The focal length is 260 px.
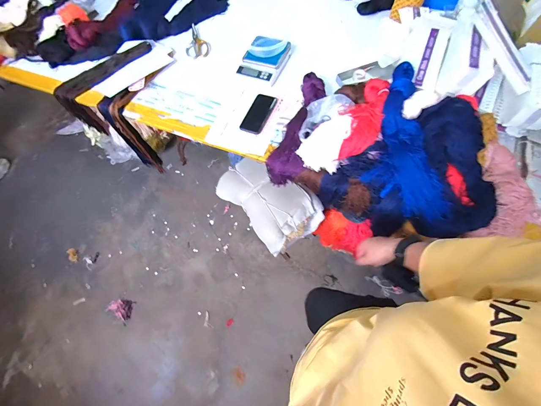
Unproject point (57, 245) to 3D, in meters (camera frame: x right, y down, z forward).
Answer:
(-1.218, 0.240, 1.465)

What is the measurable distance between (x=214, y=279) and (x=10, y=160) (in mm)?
1713

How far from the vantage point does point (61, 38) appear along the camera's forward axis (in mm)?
1149

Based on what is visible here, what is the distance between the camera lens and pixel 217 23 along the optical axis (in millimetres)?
1186

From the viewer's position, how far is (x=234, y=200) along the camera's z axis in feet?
3.576

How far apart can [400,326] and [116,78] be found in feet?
4.076

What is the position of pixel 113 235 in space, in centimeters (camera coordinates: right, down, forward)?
(-90.5, 18.6, 147.9)

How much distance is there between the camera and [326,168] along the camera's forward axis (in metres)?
0.749

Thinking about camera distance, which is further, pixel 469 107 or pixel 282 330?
pixel 282 330

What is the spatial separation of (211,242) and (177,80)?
0.833 metres

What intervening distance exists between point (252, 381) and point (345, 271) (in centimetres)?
66.5

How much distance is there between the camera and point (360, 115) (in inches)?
28.81

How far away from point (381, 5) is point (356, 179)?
993 mm

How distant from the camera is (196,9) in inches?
47.38

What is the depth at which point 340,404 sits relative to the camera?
23.4 cm

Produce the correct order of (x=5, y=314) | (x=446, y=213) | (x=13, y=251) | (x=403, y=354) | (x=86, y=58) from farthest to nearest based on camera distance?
(x=13, y=251) → (x=5, y=314) → (x=86, y=58) → (x=446, y=213) → (x=403, y=354)

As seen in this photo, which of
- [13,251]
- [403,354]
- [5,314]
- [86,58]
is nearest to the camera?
[403,354]

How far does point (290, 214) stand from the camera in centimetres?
97.2

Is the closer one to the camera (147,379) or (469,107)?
(469,107)

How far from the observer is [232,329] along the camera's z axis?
1.233 meters

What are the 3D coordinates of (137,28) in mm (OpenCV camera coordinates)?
(-570, -744, 1097)

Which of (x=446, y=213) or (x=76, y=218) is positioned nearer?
(x=446, y=213)

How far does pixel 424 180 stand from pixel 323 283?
0.820 metres
